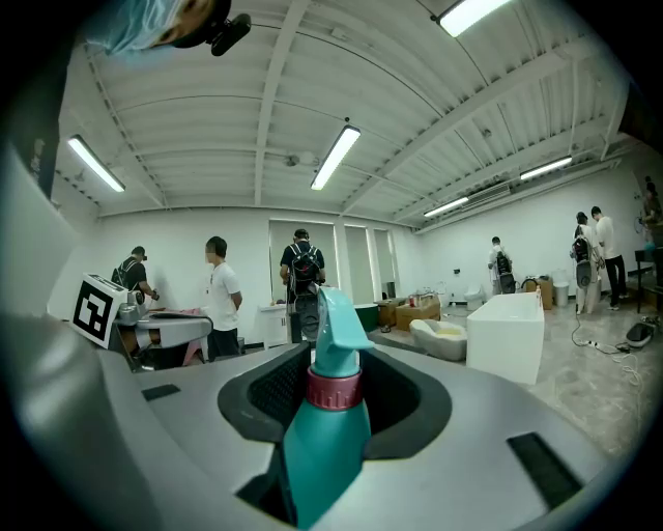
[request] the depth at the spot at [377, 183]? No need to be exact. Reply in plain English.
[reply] Measured from the camera, the spot at [377, 183] is 251 cm away.
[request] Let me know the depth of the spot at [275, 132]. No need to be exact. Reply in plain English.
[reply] From where the picture was taken, the spot at [275, 132] is about 150 cm away.
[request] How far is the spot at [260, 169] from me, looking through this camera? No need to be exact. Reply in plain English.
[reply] Measured from the camera, the spot at [260, 169] is 189 cm away.
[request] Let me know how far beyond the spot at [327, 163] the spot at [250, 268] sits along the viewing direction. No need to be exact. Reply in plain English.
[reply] The distance from the camera to the spot at [250, 268] exceeds that to the spot at [327, 163] by 102 cm.
